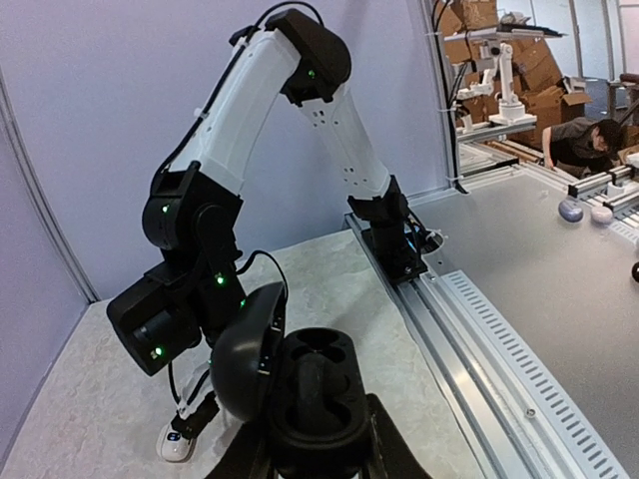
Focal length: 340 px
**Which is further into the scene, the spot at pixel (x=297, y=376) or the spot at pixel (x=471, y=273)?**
The spot at pixel (x=471, y=273).

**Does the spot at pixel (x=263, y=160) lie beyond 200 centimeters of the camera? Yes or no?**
No.

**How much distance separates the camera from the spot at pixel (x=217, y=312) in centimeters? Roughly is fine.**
Around 29 centimeters.

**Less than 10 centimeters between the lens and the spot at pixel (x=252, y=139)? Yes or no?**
No.

